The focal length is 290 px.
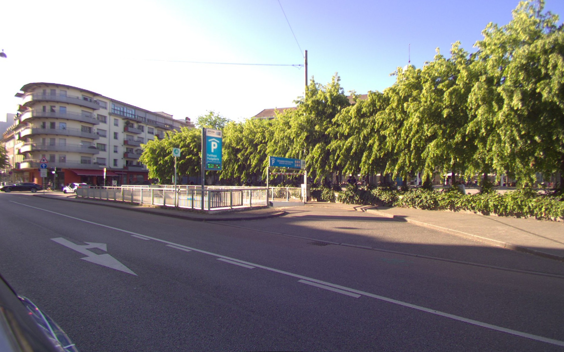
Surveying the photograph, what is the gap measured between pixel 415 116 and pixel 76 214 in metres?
16.5

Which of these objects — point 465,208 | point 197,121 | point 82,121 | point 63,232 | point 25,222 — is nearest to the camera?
point 63,232

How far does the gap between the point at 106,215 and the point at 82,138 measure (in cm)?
4927

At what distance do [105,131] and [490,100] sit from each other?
215 ft

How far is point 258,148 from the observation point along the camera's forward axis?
27.1 metres

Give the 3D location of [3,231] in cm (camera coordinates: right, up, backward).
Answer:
(-845, -168, -902)

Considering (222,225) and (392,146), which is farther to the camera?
(392,146)

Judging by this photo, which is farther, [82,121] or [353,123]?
[82,121]

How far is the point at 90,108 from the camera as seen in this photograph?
54.9 meters

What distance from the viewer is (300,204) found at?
1955cm

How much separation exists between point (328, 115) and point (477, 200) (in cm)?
1022

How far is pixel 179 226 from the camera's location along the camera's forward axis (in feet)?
34.6

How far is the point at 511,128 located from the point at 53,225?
16801 mm

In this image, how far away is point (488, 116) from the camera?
1122cm

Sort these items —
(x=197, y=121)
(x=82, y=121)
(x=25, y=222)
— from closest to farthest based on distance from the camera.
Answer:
(x=25, y=222) → (x=197, y=121) → (x=82, y=121)

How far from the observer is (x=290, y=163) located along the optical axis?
1803 centimetres

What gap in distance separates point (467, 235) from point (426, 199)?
6.09 meters

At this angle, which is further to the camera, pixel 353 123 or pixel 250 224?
pixel 353 123

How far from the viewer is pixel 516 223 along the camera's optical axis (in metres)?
10.1

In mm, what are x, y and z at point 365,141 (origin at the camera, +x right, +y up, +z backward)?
(5039, 1864, -16864)

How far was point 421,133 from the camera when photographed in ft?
45.0

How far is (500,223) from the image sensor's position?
10.0 m

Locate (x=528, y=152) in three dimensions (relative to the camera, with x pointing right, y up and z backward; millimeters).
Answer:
(9182, 809, -10751)
